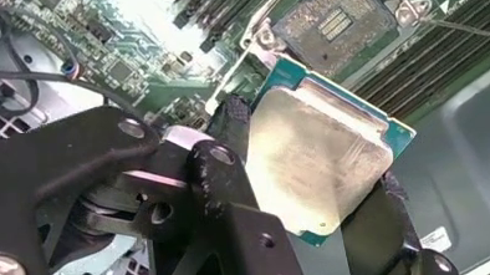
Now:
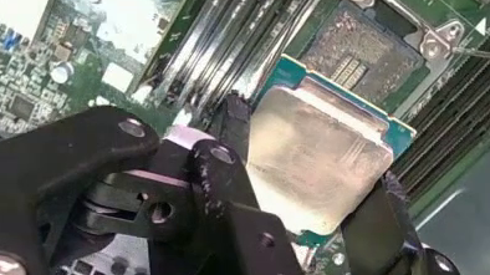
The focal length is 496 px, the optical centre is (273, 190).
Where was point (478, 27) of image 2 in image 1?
[442, 6]
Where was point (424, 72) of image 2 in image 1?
[395, 34]
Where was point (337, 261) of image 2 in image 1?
hidden
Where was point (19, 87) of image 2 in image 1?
out of view
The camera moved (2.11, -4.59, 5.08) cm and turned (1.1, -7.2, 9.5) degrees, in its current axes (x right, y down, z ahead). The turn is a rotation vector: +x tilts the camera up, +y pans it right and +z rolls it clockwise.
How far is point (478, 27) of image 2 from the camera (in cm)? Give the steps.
Same point in image 1: (442, 6)
Lens distortion: small
Corrected for the turn = (442, 6) rotated by (-1.1, 7.2, -9.5) degrees = (479, -24)
Shift in y = -24 − 27 = -51 px
Pixels from centre = -24 − 190 = -214 px
Depth = (focal length × move down − pixels from centre × move ahead) ÷ shift = (496 × (-4.59) − (-214) × 5.08) ÷ (-51) = (-2276.64 − (-1087.12)) ÷ (-51) = -1189.52 ÷ (-51) = 23.3 cm
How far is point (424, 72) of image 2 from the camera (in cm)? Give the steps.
Same point in image 1: (395, 34)
Lens distortion: small
Corrected for the turn = (395, 34) rotated by (-1.1, 7.2, -9.5) degrees = (434, 15)
Shift in y = 15 − 72 = -57 px
Pixels from centre = 15 − 190 = -175 px
Depth = (focal length × move down − pixels from centre × move ahead) ÷ shift = (496 × (-4.59) − (-175) × 5.08) ÷ (-57) = (-2276.64 − (-889)) ÷ (-57) = -1387.64 ÷ (-57) = 24.3 cm
